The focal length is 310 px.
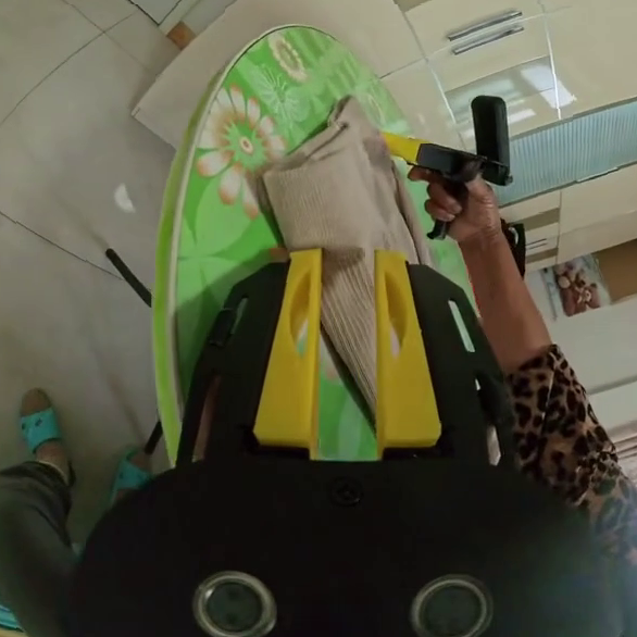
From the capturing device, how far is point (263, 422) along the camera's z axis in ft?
0.235

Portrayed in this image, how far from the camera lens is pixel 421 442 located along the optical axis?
0.066 metres

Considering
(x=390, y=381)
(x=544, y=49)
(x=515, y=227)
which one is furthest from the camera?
(x=515, y=227)

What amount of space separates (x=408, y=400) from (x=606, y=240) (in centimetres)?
271.1

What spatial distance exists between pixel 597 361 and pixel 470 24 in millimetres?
2421

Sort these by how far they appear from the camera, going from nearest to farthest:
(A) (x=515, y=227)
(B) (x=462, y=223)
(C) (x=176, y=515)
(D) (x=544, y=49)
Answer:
1. (C) (x=176, y=515)
2. (B) (x=462, y=223)
3. (D) (x=544, y=49)
4. (A) (x=515, y=227)

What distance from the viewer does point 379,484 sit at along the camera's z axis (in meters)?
0.053

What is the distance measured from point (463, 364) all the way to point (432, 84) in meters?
1.185

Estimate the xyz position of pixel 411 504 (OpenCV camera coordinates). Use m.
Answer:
(0.016, 0.035, 0.050)

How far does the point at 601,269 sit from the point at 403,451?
2934 mm

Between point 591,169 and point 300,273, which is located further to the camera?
point 591,169

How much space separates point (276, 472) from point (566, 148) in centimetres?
171.4

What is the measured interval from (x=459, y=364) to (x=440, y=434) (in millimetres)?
21

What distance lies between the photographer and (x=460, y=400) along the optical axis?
0.235 feet

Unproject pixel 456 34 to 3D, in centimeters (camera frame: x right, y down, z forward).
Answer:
(46.9, -93.7, 66.2)

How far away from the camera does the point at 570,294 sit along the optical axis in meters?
2.021

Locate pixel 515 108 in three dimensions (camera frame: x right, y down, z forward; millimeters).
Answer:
(820, -827, 885)

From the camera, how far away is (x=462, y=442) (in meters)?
0.064

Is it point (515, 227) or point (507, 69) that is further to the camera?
point (515, 227)

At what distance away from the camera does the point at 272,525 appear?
4.9 cm

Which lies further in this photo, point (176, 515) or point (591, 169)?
point (591, 169)

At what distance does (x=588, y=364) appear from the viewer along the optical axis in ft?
5.920

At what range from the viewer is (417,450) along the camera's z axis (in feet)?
0.219
